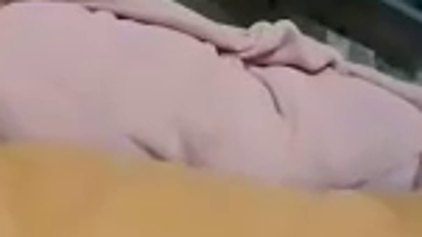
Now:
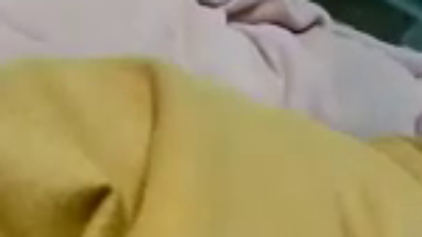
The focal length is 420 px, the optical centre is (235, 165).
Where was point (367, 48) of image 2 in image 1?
[376, 87]
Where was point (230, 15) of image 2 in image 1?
[248, 61]
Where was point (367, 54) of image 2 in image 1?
[375, 93]
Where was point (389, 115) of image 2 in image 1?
[394, 149]
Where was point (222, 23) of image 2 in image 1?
[240, 69]
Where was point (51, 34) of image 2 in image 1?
[94, 85]
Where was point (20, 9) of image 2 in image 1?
[68, 63]
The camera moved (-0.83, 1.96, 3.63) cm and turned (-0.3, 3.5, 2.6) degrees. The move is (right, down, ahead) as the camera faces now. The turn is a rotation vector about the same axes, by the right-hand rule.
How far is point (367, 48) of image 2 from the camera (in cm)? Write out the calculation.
In image 1: (376, 87)
Lens distortion: too large to triangulate
Estimated depth ≈ 32.8 cm
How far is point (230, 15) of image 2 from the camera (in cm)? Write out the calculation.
In image 1: (248, 61)
Lens distortion: too large to triangulate
Estimated depth ≈ 26.2 cm
